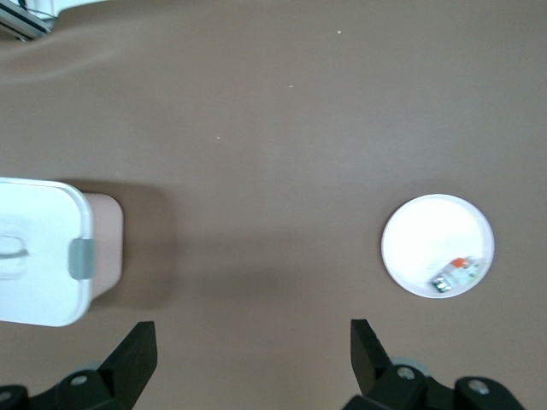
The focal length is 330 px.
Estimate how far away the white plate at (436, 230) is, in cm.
55.4
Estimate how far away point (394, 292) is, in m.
0.608
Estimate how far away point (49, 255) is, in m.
0.532
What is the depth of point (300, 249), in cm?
62.9
